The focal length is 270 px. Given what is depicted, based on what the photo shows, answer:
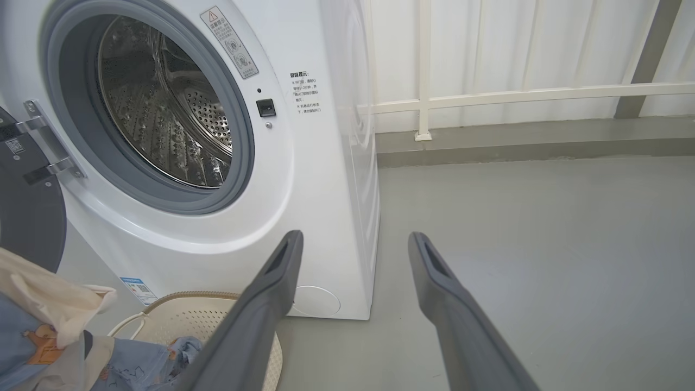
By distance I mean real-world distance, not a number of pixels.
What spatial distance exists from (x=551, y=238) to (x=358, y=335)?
22.37 inches

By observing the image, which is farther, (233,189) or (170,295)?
(170,295)

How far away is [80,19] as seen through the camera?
0.307 m

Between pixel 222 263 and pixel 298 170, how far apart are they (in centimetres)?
27.7

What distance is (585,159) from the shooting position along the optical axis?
3.218 feet

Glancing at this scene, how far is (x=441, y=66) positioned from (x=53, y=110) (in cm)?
108.2

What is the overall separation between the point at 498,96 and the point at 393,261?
2.568ft

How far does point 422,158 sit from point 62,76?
1.015 metres

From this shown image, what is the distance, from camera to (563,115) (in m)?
1.119

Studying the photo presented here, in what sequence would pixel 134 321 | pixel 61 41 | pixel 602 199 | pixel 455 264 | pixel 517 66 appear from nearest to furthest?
pixel 61 41 < pixel 134 321 < pixel 455 264 < pixel 602 199 < pixel 517 66

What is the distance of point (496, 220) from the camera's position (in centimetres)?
78.1

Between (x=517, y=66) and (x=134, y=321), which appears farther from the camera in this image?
(x=517, y=66)

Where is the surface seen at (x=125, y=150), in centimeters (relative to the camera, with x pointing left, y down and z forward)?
(41.6, -8.5, 48.8)

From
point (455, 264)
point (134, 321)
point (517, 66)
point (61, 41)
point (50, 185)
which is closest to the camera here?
point (61, 41)

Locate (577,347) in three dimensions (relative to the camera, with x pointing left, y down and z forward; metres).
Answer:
(-0.425, 0.279, 0.467)

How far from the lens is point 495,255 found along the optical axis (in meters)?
0.676

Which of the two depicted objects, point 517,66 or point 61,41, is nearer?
point 61,41

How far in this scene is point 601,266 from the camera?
1.963 ft

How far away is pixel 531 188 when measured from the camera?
886 mm

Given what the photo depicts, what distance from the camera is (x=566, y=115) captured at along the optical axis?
111.8cm

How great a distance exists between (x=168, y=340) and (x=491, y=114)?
1.342 m

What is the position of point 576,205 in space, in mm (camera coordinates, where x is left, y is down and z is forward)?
(-697, 29, 785)

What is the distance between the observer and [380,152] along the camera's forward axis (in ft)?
3.554
